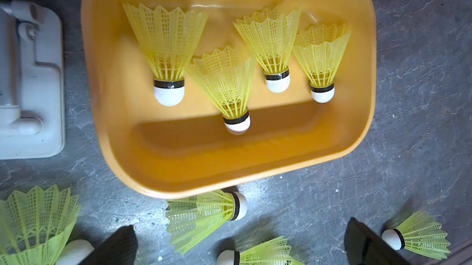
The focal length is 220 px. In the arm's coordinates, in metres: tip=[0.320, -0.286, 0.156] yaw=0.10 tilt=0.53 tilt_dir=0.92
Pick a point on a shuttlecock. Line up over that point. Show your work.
Shuttlecock: at (199, 222)
Spot straight below the gripper: (192, 153)
Offset right in the image ≈ -0.002 m
Offset up in the image ≈ -0.043 m
Image right, in the arm's axes = (cos(yaw), sin(yaw)) = (cos(0.10), sin(0.10)) = (0.995, 0.100)
Image up, in the arm's axes = (-sin(yaw), cos(yaw)) = (-0.100, 0.995)
Move = offset right · image right + offset up · image up = -0.002 · (0.995, 0.100) + (-0.043) · (-0.100, 0.995) = (0.002, -0.043) m
Target = tip + move = (0.320, -0.286) + (0.002, -0.043) = (0.322, -0.329) m
Distance to move = √(0.002² + (-0.043)²) = 0.043 m
Lined up to begin with (within 0.02 m)? 0.043 ≥ 0.02, so no
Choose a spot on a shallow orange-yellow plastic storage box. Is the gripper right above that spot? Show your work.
Shallow orange-yellow plastic storage box: at (171, 152)
Spot straight below the gripper: (192, 153)
Offset right in the image ≈ -0.020 m
Offset up in the image ≈ 0.002 m
Image right, in the arm's axes = (cos(yaw), sin(yaw)) = (cos(0.10), sin(0.10)) = (0.995, 0.100)
Image up, in the arm's axes = (-sin(yaw), cos(yaw)) = (-0.100, 0.995)
Move = offset right · image right + offset up · image up = -0.020 · (0.995, 0.100) + 0.002 · (-0.100, 0.995) = (-0.020, 0.000) m
Target = tip + move = (0.320, -0.286) + (-0.020, 0.000) = (0.300, -0.286) m
Distance to move = √((-0.020)² + 0.000²) = 0.02000 m
Lined up (within 0.02 m)? 0.02000 ≥ 0.02, so no
